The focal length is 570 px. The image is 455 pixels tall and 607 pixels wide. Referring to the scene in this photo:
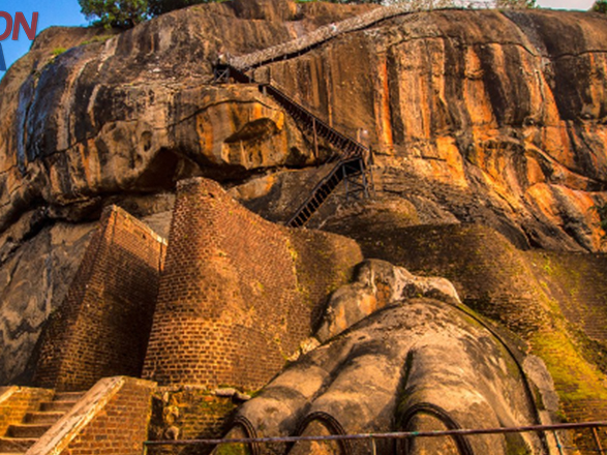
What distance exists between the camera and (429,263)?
47.3 feet

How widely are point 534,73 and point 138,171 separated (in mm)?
19873

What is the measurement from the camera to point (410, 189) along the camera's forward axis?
77.7ft

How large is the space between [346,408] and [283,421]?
3.37 feet

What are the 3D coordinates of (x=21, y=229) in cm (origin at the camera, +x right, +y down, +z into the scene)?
(-1422, 8, 2809)

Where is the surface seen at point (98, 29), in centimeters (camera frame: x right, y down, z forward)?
(-1230, -1189, 3339)

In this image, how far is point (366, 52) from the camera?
27167 millimetres

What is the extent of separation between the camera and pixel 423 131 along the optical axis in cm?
2678

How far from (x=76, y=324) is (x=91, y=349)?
59 cm

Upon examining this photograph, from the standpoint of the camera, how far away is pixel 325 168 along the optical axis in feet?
81.6

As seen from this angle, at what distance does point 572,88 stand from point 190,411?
27905 mm

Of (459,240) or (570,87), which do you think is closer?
(459,240)

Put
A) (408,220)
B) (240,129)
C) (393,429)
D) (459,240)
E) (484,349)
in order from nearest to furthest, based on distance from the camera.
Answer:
(393,429) < (484,349) < (459,240) < (408,220) < (240,129)

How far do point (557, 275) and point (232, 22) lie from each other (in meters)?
21.6

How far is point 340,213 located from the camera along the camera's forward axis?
64.3 feet

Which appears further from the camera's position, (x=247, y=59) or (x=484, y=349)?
(x=247, y=59)

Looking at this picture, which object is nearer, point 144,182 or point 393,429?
point 393,429

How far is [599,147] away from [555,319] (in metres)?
18.3

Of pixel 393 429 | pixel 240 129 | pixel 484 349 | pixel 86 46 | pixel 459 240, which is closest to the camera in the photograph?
pixel 393 429

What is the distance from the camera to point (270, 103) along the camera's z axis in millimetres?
24659

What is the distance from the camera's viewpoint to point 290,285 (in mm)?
12370

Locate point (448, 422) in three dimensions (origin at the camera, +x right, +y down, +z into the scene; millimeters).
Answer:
(1846, 2498, 7595)

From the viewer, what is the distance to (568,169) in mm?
28928
